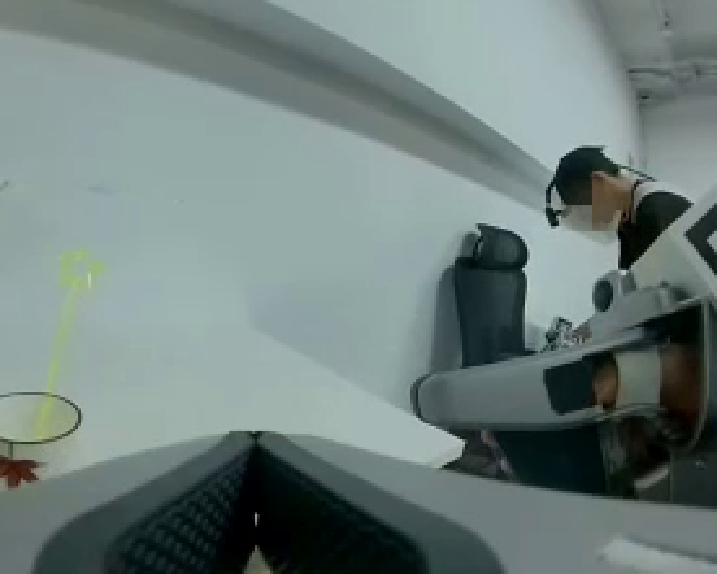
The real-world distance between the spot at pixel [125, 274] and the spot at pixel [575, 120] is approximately 2336 mm.
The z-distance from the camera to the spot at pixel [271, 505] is 95 mm.
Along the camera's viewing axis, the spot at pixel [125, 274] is 691 mm out.
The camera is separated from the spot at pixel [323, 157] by 997 mm.
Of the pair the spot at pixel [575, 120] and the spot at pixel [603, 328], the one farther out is the spot at pixel [575, 120].
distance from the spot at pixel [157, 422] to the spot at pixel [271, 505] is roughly 400 mm
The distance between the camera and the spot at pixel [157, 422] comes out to 417 mm.
